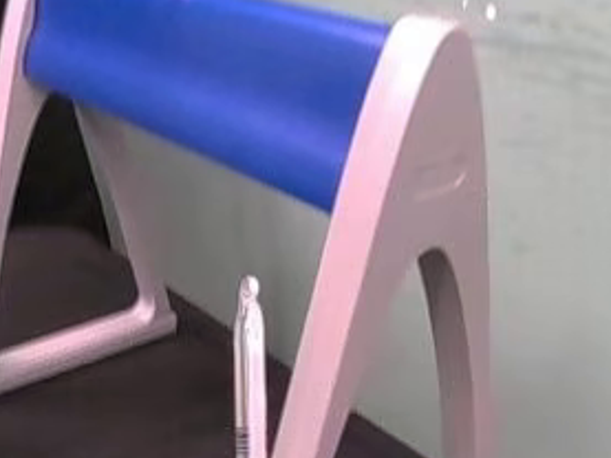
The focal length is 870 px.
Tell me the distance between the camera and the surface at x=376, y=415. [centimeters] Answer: 98.0 cm
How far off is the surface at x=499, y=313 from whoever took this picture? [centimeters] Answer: 80.8 cm
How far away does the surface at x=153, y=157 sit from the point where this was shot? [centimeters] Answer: 121.5 cm
